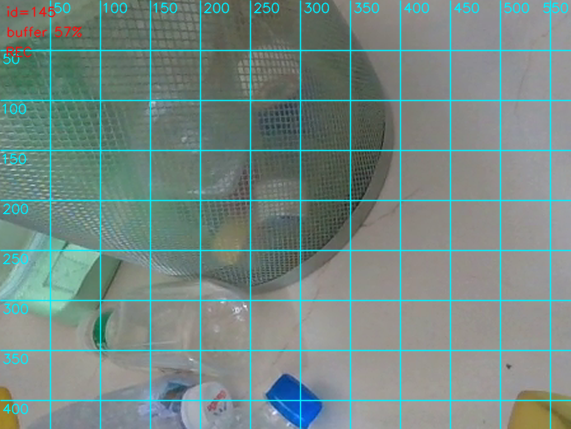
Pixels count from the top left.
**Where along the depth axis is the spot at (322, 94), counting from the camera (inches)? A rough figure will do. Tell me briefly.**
Close to 10 inches.

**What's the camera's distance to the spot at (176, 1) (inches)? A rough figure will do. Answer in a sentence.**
The depth is 7 inches.

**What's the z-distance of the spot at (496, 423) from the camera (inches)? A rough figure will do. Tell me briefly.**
Looks like 10 inches.

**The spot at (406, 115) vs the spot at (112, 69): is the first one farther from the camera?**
Yes

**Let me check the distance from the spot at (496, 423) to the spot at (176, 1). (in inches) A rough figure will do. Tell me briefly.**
Straight line: 9 inches.

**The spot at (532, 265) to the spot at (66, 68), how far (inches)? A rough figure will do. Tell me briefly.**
9 inches or so.

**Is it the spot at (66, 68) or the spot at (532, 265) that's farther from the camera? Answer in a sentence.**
That's the spot at (532, 265).

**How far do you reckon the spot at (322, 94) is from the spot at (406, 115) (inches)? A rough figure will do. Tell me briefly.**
About 4 inches.

